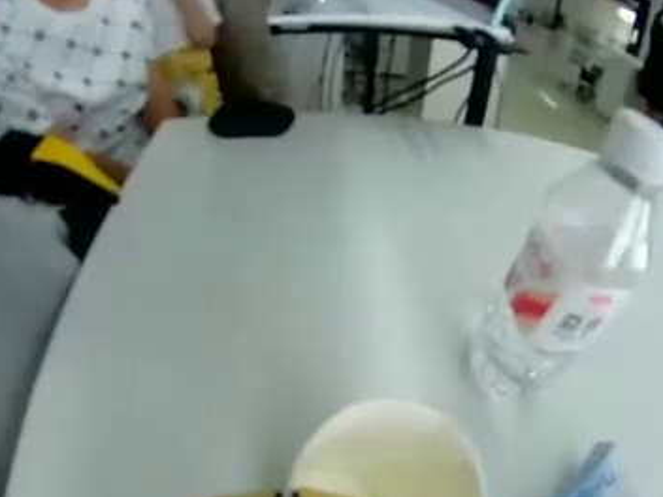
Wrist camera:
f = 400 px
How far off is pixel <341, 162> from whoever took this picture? I'd say 15.6in.
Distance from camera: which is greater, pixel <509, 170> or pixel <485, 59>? I think pixel <485, 59>.
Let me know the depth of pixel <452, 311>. 10.4in or so.
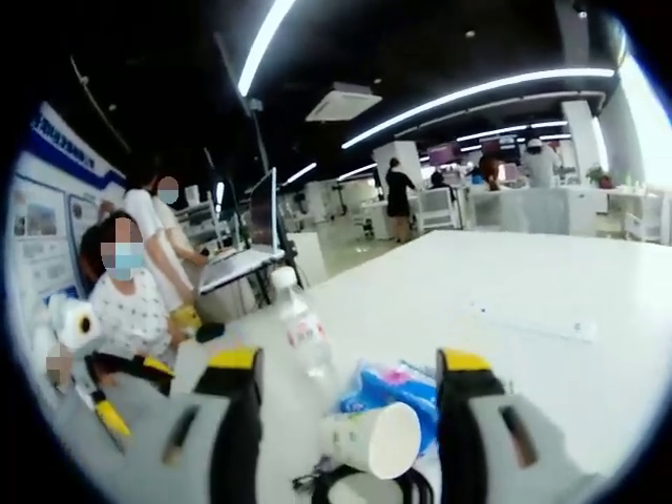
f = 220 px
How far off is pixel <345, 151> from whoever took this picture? I'd say 223.1in.
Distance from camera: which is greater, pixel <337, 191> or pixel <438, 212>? I think pixel <337, 191>.
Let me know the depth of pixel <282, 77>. 75.3in or so.
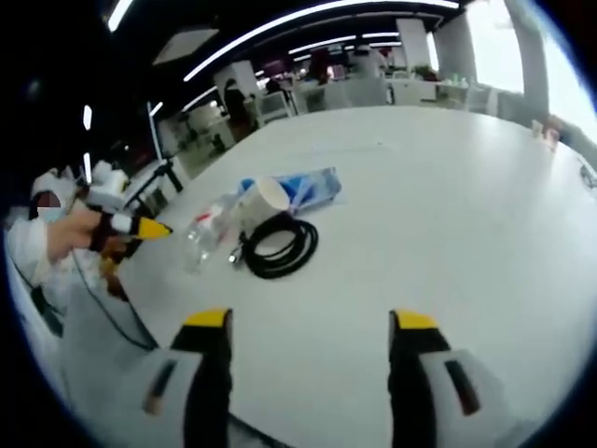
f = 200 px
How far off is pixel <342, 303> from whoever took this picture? I'd say 7.9in.
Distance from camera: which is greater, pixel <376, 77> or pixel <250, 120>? I think pixel <250, 120>.
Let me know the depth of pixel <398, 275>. 8.0in or so.
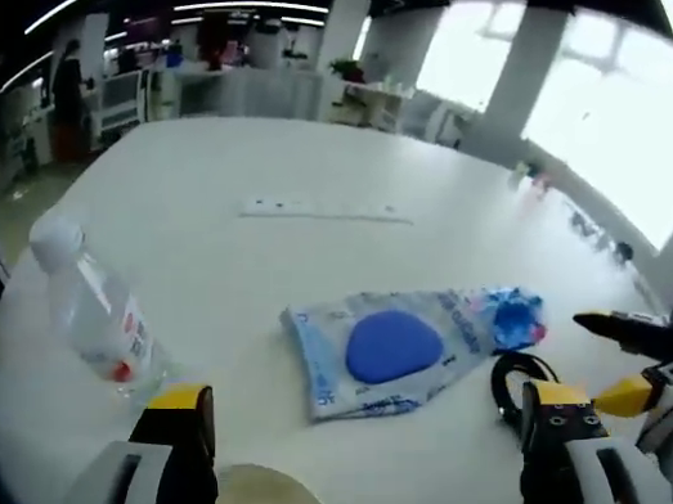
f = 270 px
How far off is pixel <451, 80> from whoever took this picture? I'd say 113.3in.
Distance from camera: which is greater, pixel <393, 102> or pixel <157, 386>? I think pixel <393, 102>.
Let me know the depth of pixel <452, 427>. 8.1in or so.
